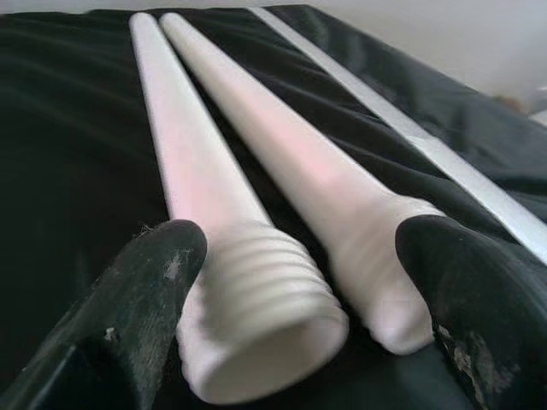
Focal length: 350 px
I want to know how far the point at x=466, y=377 is from the point at x=347, y=168.
A) 6.4 inches
B) 3.6 inches
C) 20.6 inches
D) 11.5 inches
B)
Depth ordering question: the point at x=232, y=85 in front of the point at x=466, y=377 relative to the camera?
A) No
B) Yes
A)
Need to know how much deeper the point at x=309, y=212 is than the point at x=267, y=300.
A) 2.2 inches
B) 0.6 inches
C) 1.2 inches
D) 4.0 inches
A)
Give the depth of the point at x=354, y=231 relative to the camera.
A) 15.7 inches
B) 4.5 inches
C) 8.5 inches
D) 29.3 inches
B)
Assess if the point at x=453, y=293 is at a larger distance from the camera than the point at x=347, y=168.
A) No
B) Yes
A)
How long would a straight line from the point at x=232, y=85 to the point at x=309, y=212 be?
A) 4.8 inches
B) 9.6 inches
C) 6.8 inches
D) 13.6 inches
A)
